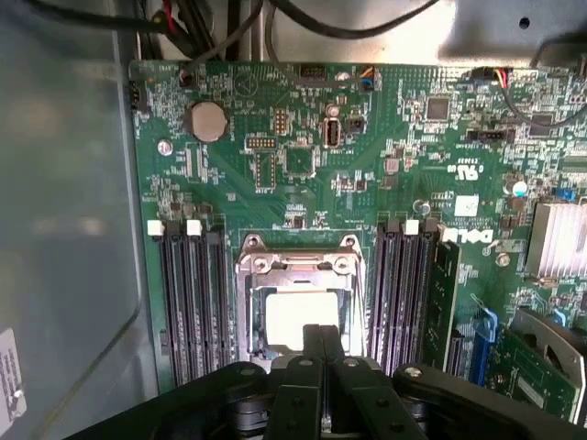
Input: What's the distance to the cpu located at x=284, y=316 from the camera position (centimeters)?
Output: It's about 21.2 cm away.
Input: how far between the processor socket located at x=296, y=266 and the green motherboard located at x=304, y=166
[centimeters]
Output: I'd say 5.7 cm.
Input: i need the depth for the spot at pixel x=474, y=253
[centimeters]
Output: About 21.4 cm from the camera.
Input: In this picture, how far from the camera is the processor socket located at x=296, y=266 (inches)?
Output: Roughly 8.2 in from the viewpoint.
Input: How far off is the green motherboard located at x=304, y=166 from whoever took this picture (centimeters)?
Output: About 19.9 cm.
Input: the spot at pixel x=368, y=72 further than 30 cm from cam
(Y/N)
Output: N
